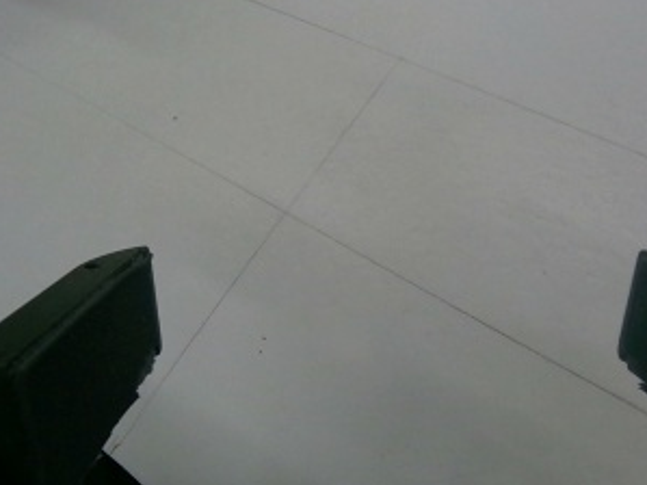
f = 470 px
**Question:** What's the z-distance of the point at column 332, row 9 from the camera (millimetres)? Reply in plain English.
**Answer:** Looking through the camera, the point at column 332, row 9 is about 238 mm away.

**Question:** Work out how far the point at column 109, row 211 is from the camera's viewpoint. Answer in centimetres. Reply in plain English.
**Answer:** The point at column 109, row 211 is at a depth of 21.0 cm.

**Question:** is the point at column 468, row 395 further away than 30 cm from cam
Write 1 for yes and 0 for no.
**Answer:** 0

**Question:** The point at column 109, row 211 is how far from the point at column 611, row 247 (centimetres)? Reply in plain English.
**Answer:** The vector from the point at column 611, row 247 to the point at column 109, row 211 has a length of 20.5 cm.

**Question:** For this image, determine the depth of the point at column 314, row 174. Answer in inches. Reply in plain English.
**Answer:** Measured from the camera, the point at column 314, row 174 is 7.9 in away.

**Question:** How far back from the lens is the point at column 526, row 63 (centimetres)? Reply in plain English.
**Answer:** The camera sees the point at column 526, row 63 at a depth of 20.7 cm.

